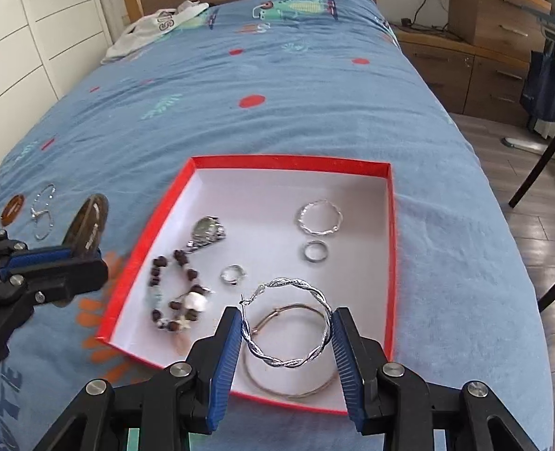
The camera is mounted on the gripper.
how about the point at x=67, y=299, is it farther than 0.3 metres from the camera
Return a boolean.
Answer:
false
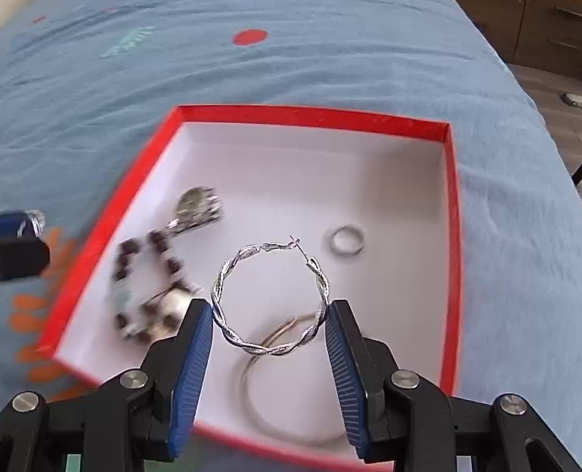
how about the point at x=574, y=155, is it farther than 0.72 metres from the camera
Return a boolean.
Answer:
true
